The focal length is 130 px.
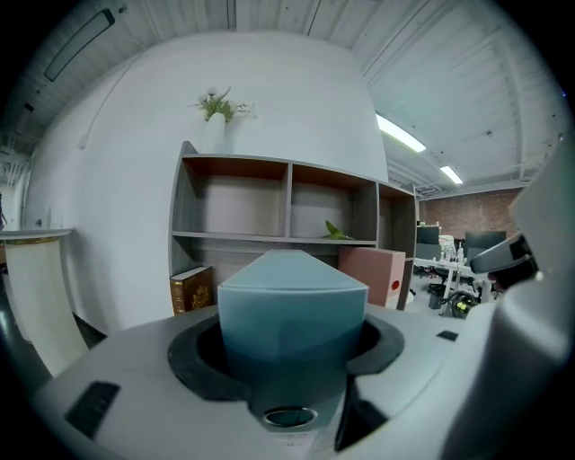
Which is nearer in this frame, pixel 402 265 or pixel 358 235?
pixel 402 265

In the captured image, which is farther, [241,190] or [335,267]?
[335,267]

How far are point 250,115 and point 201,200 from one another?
1.337ft

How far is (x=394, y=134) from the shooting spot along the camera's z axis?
1253mm

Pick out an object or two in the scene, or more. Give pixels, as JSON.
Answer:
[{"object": "small plant", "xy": [216, 106]}]

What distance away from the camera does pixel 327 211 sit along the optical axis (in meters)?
0.508

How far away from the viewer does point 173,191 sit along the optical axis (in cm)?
28.5

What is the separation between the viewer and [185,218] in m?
0.349

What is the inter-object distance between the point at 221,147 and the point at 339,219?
50.0 centimetres

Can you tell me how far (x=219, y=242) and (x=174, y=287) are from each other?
197 mm

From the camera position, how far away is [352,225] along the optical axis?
0.527m

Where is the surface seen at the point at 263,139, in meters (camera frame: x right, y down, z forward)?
(-0.087, -0.366, 0.463)

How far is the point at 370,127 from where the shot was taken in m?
0.562

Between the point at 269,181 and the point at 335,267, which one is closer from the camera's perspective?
the point at 269,181

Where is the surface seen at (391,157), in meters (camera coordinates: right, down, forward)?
(2.284, -1.646, 2.277)

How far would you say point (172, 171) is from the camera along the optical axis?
400 millimetres

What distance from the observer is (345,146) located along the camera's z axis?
0.528 m

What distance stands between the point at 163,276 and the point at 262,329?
0.589m
